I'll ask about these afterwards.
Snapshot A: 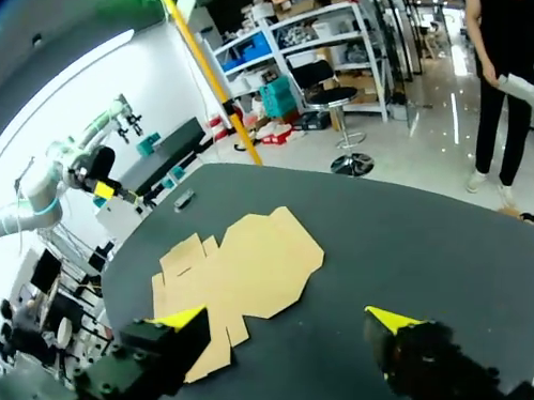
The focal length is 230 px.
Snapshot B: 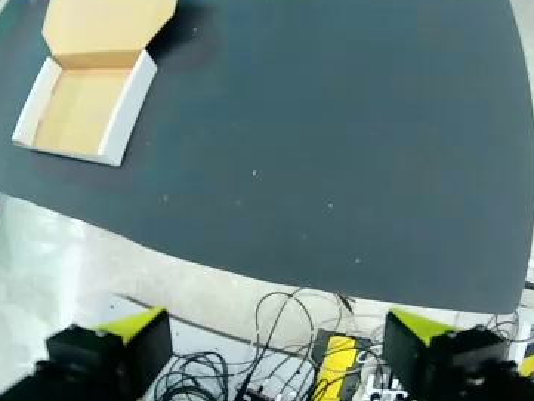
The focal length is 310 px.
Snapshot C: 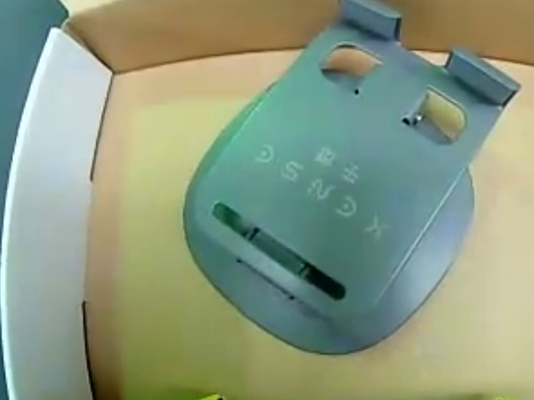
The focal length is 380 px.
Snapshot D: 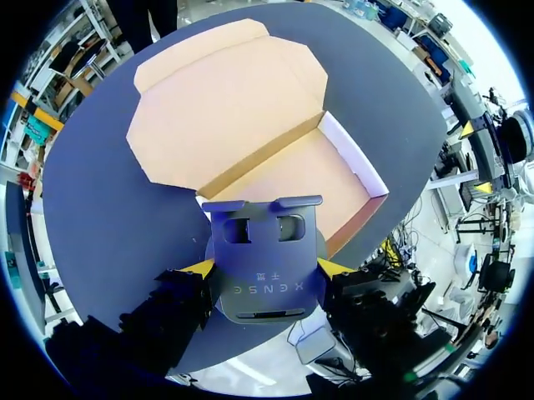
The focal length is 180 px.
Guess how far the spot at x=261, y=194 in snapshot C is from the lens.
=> The camera sees the spot at x=261, y=194 in snapshot C at a depth of 0.094 meters.
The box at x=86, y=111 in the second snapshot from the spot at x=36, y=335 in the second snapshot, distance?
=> The distance from the box at x=86, y=111 in the second snapshot to the spot at x=36, y=335 in the second snapshot is 1.422 meters.
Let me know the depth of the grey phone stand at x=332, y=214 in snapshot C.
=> The grey phone stand at x=332, y=214 in snapshot C has a depth from the camera of 0.090 meters.
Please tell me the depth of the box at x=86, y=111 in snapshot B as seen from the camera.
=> Measured from the camera, the box at x=86, y=111 in snapshot B is 0.368 meters away.
